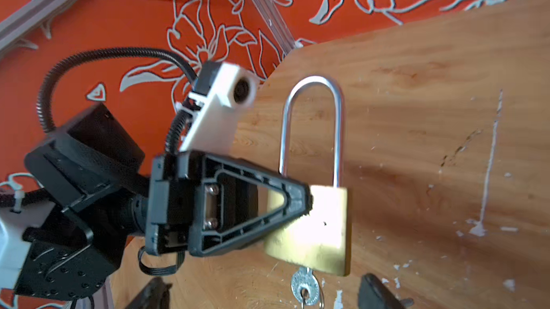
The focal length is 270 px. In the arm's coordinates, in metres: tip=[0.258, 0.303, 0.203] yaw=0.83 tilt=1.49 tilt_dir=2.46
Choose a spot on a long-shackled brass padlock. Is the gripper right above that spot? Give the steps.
Long-shackled brass padlock: pixel (323, 231)
Where the gripper would land: below the picture
Gap right in the picture ≈ 0.009 m
Gap up in the picture ≈ 0.051 m
Picture right, in the arm's axes = (cos(yaw), sin(yaw)) = (cos(0.83), sin(0.83)) = (0.675, 0.738)
Picture up, in the arm's axes = (-sin(yaw), cos(yaw)) = (-0.738, 0.675)
Move = gap right × picture right + gap up × picture up = 0.009 × (0.675, 0.738) + 0.051 × (-0.738, 0.675) = (-0.032, 0.041) m
New position = tip + move = (0.258, 0.303) + (-0.032, 0.041) = (0.226, 0.344) m
Distance to move = √((-0.032)² + 0.041²) = 0.052 m
Lined up (within 0.02 m)? 0.052 ≥ 0.02, so no
